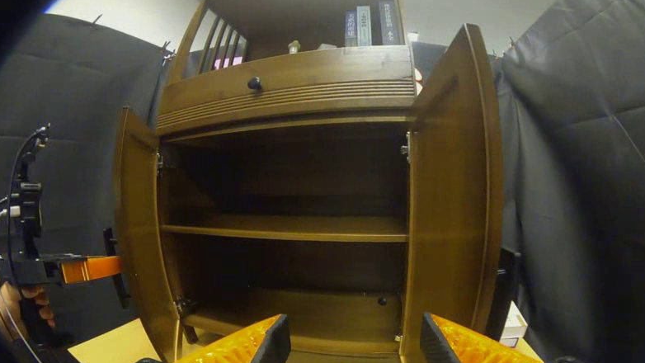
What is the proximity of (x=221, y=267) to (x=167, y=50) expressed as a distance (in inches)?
58.26

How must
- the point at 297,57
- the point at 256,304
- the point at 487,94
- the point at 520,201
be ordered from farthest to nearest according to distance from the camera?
the point at 520,201, the point at 256,304, the point at 297,57, the point at 487,94

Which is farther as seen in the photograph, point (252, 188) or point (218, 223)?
point (252, 188)

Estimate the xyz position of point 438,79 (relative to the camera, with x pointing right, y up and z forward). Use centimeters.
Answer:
(10.2, 10.9, 21.0)

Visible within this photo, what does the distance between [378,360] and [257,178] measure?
2.146ft

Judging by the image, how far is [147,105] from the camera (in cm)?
114.8

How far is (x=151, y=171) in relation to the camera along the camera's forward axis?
48.8 cm

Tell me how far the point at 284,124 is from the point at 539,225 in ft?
3.351

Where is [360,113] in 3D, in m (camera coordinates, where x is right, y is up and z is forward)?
(0.059, 0.125, 0.410)

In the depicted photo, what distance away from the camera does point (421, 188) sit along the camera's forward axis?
331mm

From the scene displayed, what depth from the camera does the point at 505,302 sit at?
0.142 meters

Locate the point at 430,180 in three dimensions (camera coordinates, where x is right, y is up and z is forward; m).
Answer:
(0.118, 0.003, 0.276)

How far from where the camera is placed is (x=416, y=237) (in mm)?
353

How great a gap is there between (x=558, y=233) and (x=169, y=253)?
3.935 ft

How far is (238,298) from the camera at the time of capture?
0.660m

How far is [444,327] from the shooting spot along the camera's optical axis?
0.350ft

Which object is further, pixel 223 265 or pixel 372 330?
pixel 223 265

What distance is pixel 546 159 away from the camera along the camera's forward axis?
2.486 ft

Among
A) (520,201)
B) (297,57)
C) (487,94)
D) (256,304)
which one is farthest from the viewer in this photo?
(520,201)

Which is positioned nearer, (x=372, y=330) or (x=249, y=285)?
(x=372, y=330)

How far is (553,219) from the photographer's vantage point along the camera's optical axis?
69.5 centimetres

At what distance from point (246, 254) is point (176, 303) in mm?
338

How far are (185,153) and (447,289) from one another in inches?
25.17
